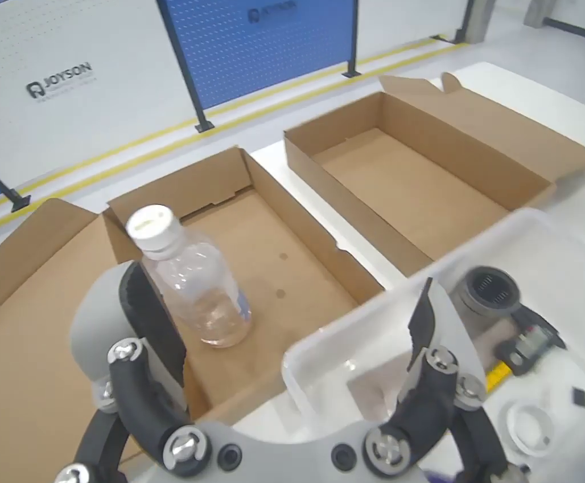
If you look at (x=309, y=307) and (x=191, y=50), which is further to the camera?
(x=191, y=50)

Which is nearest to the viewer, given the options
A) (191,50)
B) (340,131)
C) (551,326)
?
(551,326)

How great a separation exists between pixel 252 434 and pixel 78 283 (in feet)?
0.88

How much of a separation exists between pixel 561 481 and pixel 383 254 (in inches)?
11.00

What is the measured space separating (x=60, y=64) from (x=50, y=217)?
6.381ft

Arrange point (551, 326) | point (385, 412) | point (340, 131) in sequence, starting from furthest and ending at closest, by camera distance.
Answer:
1. point (340, 131)
2. point (551, 326)
3. point (385, 412)

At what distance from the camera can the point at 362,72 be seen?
2541 millimetres

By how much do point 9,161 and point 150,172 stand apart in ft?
3.06

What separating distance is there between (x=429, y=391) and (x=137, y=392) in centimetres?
8.2

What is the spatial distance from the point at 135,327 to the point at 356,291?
0.26 metres

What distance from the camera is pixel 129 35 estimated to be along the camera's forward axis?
5.506ft

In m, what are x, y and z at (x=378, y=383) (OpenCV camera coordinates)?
(0.088, 0.144, 0.266)

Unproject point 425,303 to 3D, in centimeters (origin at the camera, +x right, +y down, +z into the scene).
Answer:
(5.3, 2.5, 10.8)

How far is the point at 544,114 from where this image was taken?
21.46 inches

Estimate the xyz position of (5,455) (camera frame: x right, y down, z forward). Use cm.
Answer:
(-29.4, 21.6, 22.4)

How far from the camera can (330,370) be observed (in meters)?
0.28

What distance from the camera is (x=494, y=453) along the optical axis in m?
0.07

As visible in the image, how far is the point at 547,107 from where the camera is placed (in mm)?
560

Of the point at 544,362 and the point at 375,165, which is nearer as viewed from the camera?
the point at 544,362

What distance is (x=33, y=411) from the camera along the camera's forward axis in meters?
0.24

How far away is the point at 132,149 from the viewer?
2.10 meters

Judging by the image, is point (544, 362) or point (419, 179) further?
point (419, 179)

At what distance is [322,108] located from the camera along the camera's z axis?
224.6 centimetres
